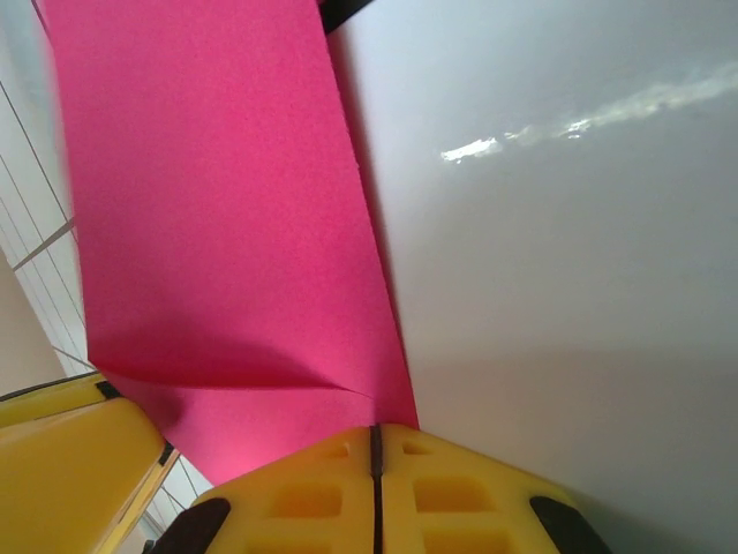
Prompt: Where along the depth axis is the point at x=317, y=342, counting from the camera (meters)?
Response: It's about 0.092 meters away.

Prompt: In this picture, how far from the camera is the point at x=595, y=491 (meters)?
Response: Close to 0.062 meters.

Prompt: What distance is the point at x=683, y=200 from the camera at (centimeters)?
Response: Depth: 4.2 centimeters.

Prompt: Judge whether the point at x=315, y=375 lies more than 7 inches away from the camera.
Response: No.

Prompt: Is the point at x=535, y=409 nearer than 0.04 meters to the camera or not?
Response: No.

